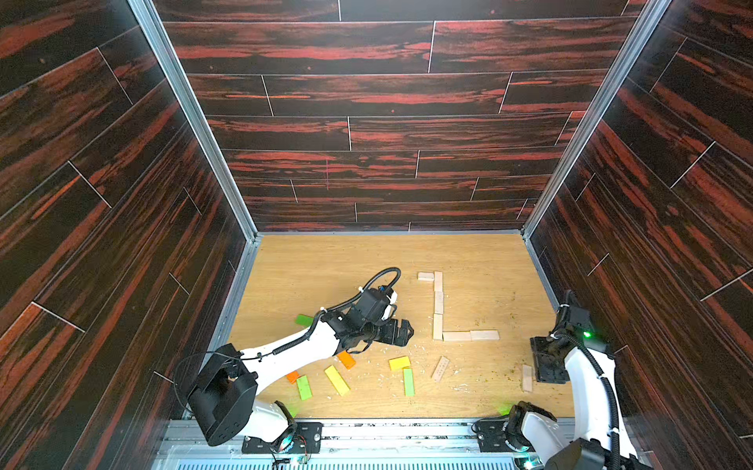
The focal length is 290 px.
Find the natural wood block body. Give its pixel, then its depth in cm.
(438, 318), 96.0 cm
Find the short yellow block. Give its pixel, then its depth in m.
(401, 363), 0.866 m
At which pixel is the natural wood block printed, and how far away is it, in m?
(441, 368), 0.852 m
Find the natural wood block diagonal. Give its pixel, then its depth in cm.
(455, 336), 91.5 cm
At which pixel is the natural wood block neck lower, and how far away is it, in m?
(439, 298), 1.006 m
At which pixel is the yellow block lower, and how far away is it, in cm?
(333, 375), 84.4 cm
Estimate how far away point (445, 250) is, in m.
1.170
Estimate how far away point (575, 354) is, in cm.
52.2
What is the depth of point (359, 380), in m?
0.845
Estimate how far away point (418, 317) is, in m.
0.967
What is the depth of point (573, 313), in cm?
62.4
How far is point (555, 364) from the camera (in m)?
0.641
